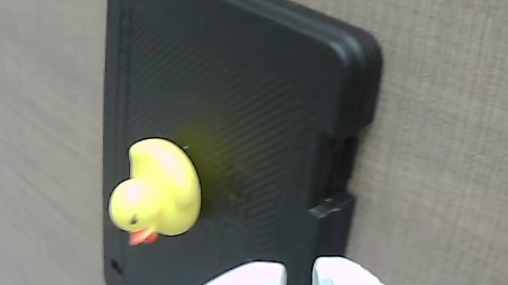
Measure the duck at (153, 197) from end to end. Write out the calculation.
Physical size: about 3.4 cm
Edge pixels: (138, 142), (164, 235)
Apparent size = sqrt((164 - 138)^2 + (235 - 142)^2) = 97 px
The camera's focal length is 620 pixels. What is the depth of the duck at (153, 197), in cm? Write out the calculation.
Distance = focal length * physical size / apparent size = 620 * 3.4 / 97 = 21.7 cm
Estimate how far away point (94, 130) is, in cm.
27.4
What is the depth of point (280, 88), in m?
0.18
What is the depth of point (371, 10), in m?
0.18
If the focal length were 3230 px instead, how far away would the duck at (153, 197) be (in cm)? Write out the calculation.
Distance = focal length * physical size / apparent size = 3230 * 3.4 / 97 = 113.2 cm
